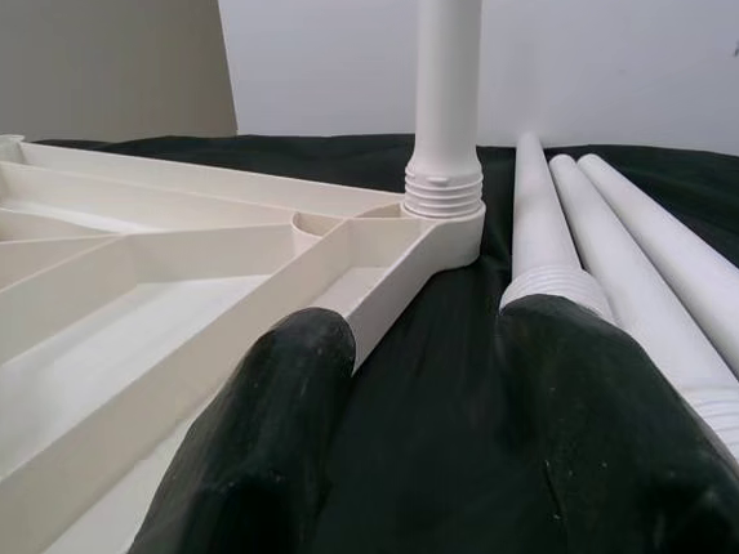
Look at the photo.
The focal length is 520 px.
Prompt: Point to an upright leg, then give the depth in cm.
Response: x=449, y=83, 24 cm

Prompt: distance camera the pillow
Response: This photo doesn't show any pillow.

